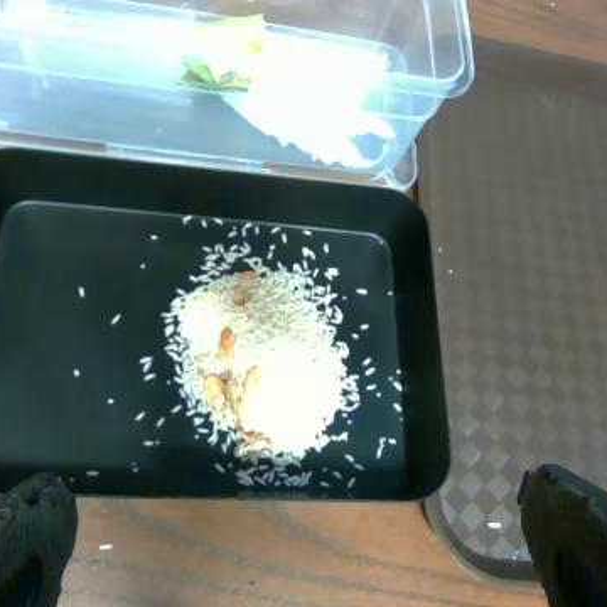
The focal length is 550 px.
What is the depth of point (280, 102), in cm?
31.6
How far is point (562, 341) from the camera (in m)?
0.37
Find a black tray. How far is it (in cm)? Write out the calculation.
Location: (5, 418)
Edge pixels: (168, 494), (175, 167)
Size in pixels = sqrt((175 - 168)**2 + (494 - 167)**2) = 327 px
Physical size ~ 18.9 cm
Depth = focal length * physical size / size in pixels = 550 * 18.9 / 327 = 31.8 cm
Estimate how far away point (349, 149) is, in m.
0.36
